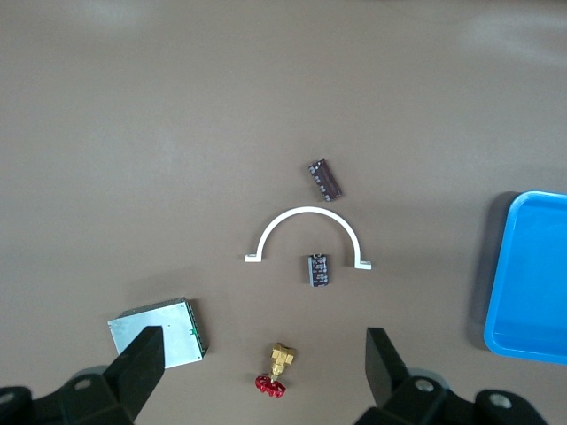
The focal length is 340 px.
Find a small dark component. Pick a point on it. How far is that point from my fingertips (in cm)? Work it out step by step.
Where the fingertips would meet: pixel (264, 346), depth ≈ 16.4 cm
Small dark component: pixel (320, 170), depth ≈ 52.0 cm
Ahead = object depth - fingertip depth = 52.0 - 16.4 = 35.6 cm
Right of the fingertips ≈ 6.2 cm
Down from the fingertips ≈ -13.2 cm
Distance = sqrt(ahead^2 + right^2 + down^2) = sqrt(35.6^2 + 6.2^2 + (-13.2)^2) = 38.5 cm
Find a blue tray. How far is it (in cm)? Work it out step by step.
Position in the image: (526, 319)
Opposite edges: (525, 193), (525, 358)
Span in the image = 358 - 193 = 165 px
Real span ≈ 26.1 cm
Distance from the camera = focal length * real span / span in the image = 340 * 26.1 / 165 = 53.8 cm
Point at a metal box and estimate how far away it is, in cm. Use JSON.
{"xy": [172, 314], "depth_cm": 53.4}
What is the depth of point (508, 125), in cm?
53.4
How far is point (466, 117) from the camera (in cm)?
53.4
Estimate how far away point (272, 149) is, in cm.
54.5
